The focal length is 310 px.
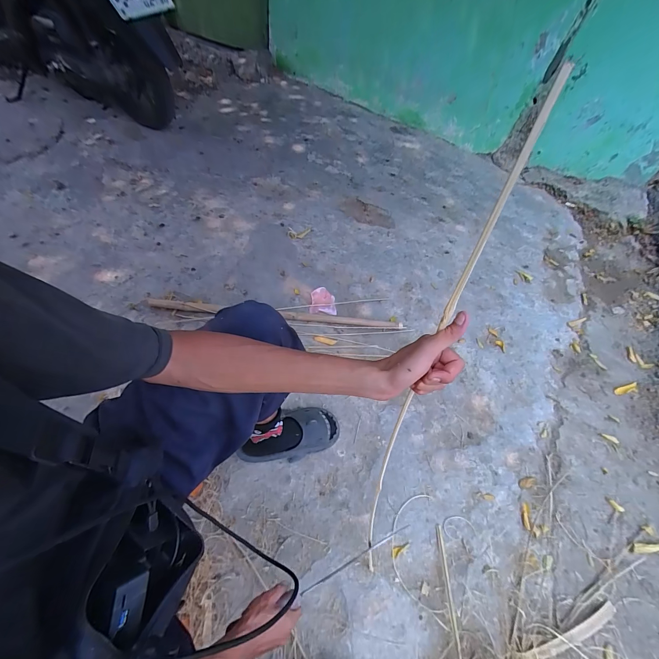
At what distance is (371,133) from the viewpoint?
6.905ft

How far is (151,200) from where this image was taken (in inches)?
62.34

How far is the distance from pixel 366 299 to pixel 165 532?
3.423 feet

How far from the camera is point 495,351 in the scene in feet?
3.99

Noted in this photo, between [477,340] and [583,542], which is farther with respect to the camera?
[477,340]

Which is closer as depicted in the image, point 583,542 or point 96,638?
point 96,638

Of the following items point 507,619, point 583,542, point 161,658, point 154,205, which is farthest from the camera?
point 154,205

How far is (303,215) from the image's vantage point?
1541 millimetres

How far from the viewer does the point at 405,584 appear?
2.476 ft

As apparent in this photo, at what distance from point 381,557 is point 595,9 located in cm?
250.3

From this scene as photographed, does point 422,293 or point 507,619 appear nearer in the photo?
point 507,619

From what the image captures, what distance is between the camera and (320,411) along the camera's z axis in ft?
3.12

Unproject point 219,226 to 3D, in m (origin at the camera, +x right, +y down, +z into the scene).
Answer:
(-0.512, -0.480, 1.469)

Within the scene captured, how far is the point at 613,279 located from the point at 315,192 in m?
1.56

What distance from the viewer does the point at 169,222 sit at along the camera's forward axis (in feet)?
4.83

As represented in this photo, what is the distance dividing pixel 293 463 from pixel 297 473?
0.03m

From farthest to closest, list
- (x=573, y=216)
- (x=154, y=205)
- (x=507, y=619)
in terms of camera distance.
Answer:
(x=573, y=216) > (x=154, y=205) > (x=507, y=619)

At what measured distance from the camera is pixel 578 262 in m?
1.61

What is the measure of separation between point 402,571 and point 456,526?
190 mm

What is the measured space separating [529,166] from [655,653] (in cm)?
231.0

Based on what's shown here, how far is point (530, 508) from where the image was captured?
35.14 inches

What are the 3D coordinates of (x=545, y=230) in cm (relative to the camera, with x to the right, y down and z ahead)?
(117.5, -53.9, 172.9)

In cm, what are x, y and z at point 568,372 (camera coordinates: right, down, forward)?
(91.1, 16.2, 121.1)
